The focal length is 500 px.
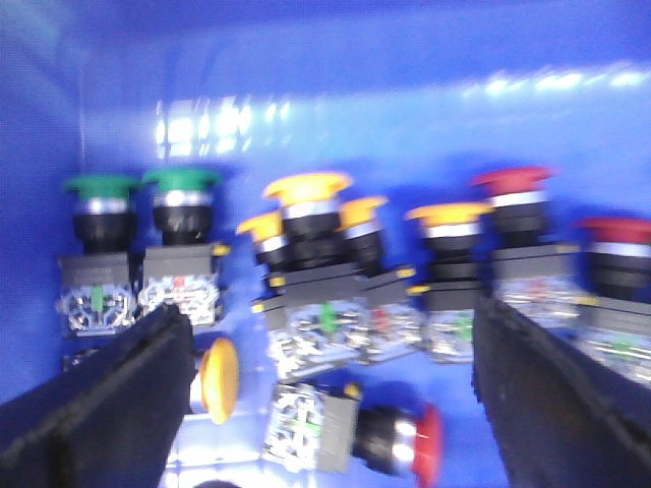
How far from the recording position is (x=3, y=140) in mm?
205

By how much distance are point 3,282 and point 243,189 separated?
0.375 feet

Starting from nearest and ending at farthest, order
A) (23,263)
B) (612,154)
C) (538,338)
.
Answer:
(538,338)
(23,263)
(612,154)

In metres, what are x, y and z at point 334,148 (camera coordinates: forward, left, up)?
(0.269, -0.004, 0.039)

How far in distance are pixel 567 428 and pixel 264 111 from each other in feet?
0.751

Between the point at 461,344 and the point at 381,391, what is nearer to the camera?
the point at 461,344

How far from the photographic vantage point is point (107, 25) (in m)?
0.267

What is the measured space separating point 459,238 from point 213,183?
5.09 inches

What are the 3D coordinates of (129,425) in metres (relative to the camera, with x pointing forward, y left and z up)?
(0.080, 0.031, -0.032)

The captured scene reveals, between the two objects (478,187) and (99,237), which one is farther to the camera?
(478,187)

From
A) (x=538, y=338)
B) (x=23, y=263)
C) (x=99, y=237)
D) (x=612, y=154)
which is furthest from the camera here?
(x=612, y=154)

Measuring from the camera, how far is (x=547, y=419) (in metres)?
0.081

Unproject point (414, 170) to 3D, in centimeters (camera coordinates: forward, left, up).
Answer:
(26.6, -4.7, 2.7)

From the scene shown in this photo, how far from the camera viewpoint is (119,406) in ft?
0.251

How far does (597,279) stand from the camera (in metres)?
0.235

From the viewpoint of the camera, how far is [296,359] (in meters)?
0.209

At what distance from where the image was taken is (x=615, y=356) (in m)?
0.224

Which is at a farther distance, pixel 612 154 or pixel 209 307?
pixel 612 154

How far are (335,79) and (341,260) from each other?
11.5 cm

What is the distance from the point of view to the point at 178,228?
235 millimetres

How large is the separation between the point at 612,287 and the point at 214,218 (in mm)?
195

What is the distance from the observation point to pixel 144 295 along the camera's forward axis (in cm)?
23.1

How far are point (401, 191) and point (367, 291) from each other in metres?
0.062
